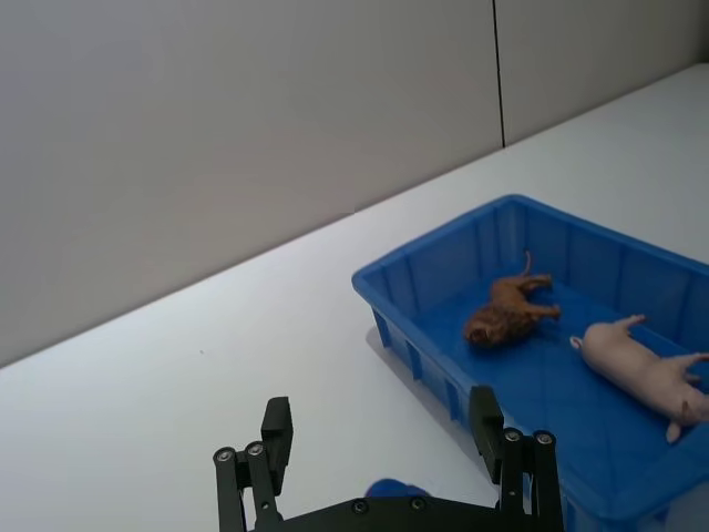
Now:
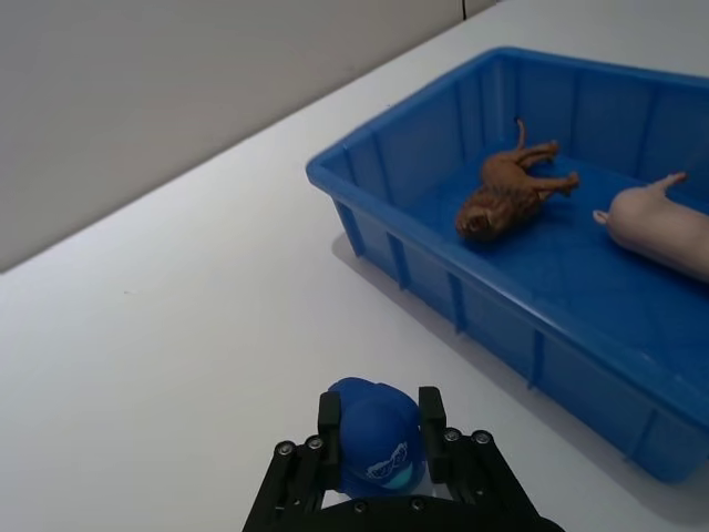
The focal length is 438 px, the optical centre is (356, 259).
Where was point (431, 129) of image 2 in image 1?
[453, 253]
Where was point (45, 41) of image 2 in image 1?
[173, 155]
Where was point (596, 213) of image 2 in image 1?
[572, 339]
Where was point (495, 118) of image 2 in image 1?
[509, 245]
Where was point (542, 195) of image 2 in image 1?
[535, 317]
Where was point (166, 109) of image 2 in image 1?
[249, 205]
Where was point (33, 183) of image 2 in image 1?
[141, 254]
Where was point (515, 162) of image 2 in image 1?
[518, 287]
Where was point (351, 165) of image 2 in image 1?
[386, 278]
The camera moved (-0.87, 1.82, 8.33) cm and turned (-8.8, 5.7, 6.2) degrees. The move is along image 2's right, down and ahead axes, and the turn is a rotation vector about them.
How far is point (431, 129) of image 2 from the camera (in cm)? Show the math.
Match in image 1: (453, 253)
Lens distortion: small
Without the rotation = (453, 253) rotated by (8.8, -5.7, -6.2) degrees = (404, 178)
Disparity in y = 178 - 129 = 49 px
Pixels from centre = 178 - 259 = -81 px
Depth = (focal length × move down - pixels from centre × move ahead) / disparity = (438 × 1.82 - (-81) × 8.33) / 49 = (797.16 - (-674.73)) / 49 = 1471.89 / 49 = 30.0 cm
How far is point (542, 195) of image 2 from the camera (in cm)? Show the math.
Match in image 1: (535, 317)
Lens distortion: small
Without the rotation = (535, 317) rotated by (8.8, -5.7, -6.2) degrees = (487, 232)
Disparity in x = 487 - 542 = -55 px
Pixels from centre = 487 - 356 = 131 px
Depth = (focal length × move right - pixels from centre × move ahead) / disparity = (438 × (-0.87) - 131 × 8.33) / (-55) = (-381.06 - 1091.23) / (-55) = -1472.29 / (-55) = 26.8 cm
